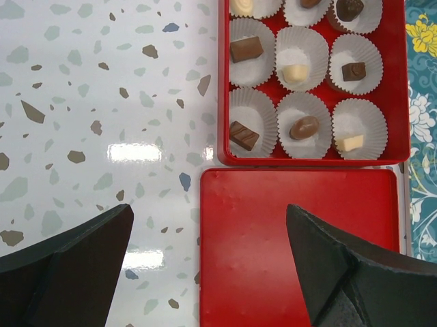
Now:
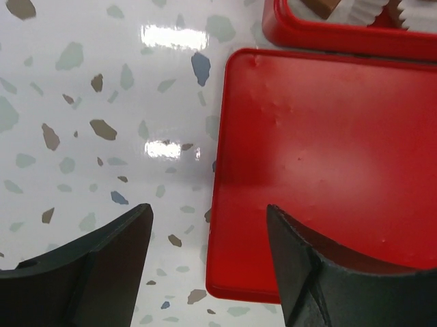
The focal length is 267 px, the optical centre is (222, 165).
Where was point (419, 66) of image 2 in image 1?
[303, 168]
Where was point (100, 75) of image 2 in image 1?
[122, 191]
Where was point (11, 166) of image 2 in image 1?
hidden
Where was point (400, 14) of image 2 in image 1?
[283, 148]
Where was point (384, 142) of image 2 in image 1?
hidden
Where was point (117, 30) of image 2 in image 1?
[135, 164]
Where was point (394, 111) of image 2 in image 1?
[298, 193]
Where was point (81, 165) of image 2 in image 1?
hidden
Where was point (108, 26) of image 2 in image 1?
[129, 162]
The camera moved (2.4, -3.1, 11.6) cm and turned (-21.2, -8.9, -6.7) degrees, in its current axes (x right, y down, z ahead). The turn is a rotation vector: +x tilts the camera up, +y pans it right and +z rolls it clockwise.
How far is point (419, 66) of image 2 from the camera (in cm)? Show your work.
Match in image 1: (303, 168)
Lens distortion: small
With the camera's turn undone = (303, 168) rotated by (21.2, 8.9, 6.7) degrees = (363, 75)
Shift in x = 363 − 419 = -56 px
Pixels from centre = 363 − 222 = 141 px
Depth = (focal length × move right − pixels from centre × move ahead) ÷ shift = (267 × 2.4 − 141 × 11.6) ÷ (-56) = (640.8 − 1635.6) ÷ (-56) = -994.8 ÷ (-56) = 17.8 cm
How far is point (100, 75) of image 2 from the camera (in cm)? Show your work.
Match in image 1: (122, 191)
Lens distortion: small
With the camera's turn undone = (122, 191) rotated by (21.2, 8.9, 6.7) degrees = (168, 82)
Shift in x = 168 − 100 = 68 px
Pixels from centre = 168 − 222 = -54 px
Depth = (focal length × move right − pixels from centre × move ahead) ÷ shift = (267 × 2.4 − (-54) × 11.6) ÷ 68 = (640.8 − (-626.4)) ÷ 68 = 1267.2 ÷ 68 = 18.6 cm
